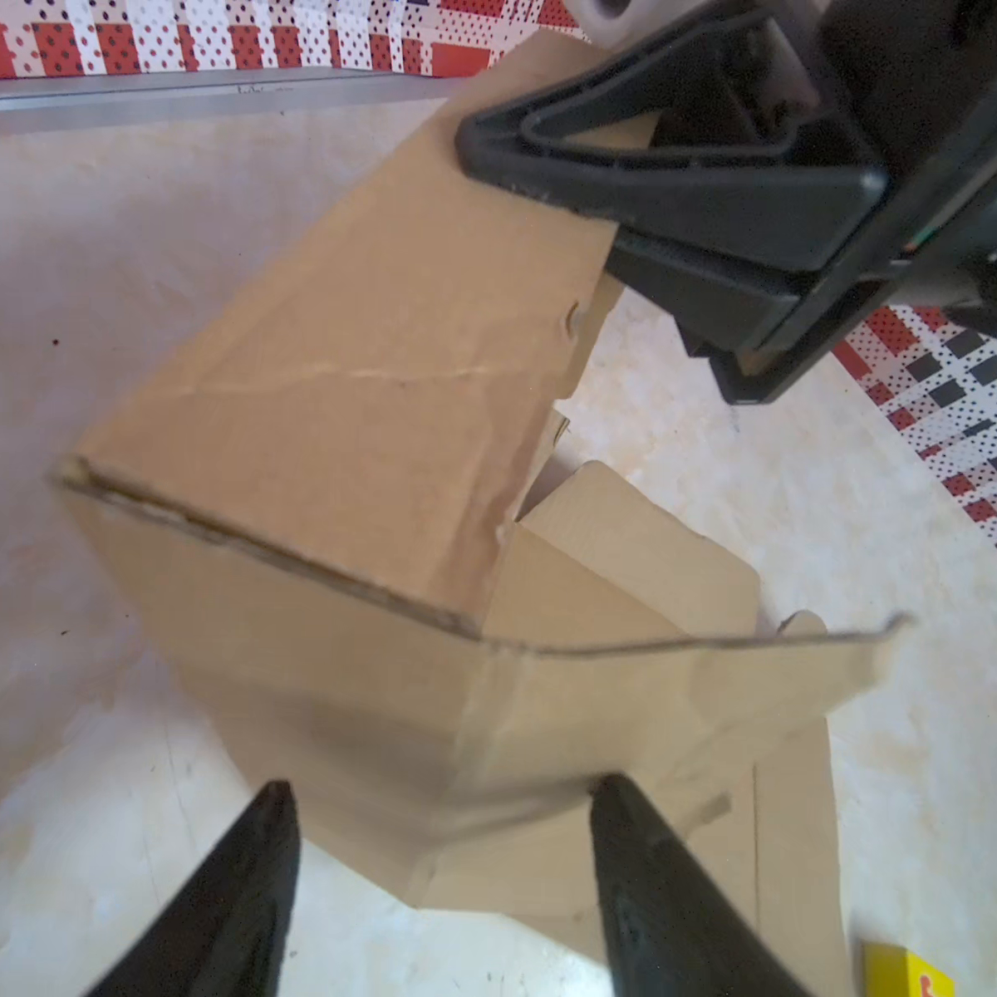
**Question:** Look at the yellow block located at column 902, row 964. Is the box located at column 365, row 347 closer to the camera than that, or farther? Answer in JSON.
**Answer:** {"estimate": "closer"}

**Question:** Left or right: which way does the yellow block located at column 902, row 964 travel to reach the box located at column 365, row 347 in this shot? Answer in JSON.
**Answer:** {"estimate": "left"}

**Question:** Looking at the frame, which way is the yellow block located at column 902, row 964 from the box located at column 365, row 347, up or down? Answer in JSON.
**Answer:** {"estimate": "down"}

